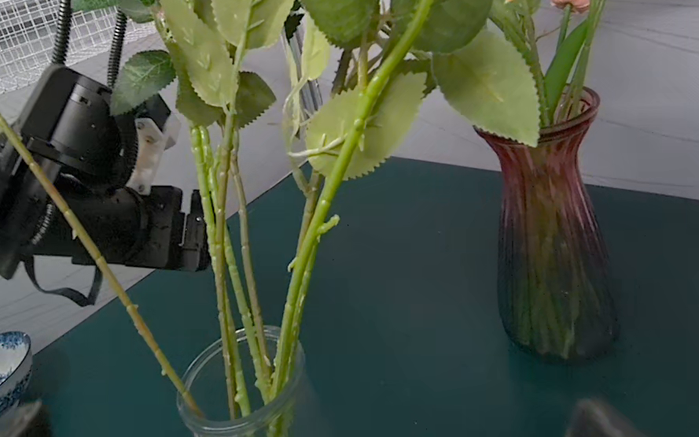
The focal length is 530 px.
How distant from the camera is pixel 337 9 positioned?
0.489 feet

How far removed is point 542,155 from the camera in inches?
16.70

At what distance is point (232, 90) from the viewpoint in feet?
0.76

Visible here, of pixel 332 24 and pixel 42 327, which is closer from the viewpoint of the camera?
pixel 332 24

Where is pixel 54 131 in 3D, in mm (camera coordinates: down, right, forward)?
(-56, -200, 341)

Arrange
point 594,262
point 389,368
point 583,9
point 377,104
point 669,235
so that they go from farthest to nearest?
point 669,235, point 389,368, point 594,262, point 583,9, point 377,104

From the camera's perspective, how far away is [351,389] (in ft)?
1.75

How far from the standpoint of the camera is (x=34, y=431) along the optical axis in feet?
0.30

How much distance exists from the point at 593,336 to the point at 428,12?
0.40m

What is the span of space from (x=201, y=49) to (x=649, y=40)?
0.56 meters

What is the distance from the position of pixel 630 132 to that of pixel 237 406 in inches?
23.00

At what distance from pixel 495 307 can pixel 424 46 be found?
17.51 inches

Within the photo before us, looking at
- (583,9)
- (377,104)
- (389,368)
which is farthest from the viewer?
(389,368)

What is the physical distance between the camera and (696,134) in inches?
24.59

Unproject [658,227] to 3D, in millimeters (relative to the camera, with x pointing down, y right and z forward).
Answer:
(3, 341, 626)

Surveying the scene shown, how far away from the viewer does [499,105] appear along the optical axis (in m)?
0.20

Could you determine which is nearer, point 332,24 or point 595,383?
point 332,24

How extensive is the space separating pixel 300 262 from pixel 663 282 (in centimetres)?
46.2

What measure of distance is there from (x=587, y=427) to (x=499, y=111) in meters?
0.12

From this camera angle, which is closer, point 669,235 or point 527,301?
point 527,301

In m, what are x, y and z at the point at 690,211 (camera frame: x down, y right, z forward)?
(-0.013, 0.380, 0.632)

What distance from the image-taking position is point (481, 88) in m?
0.20

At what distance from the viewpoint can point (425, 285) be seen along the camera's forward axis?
635 millimetres
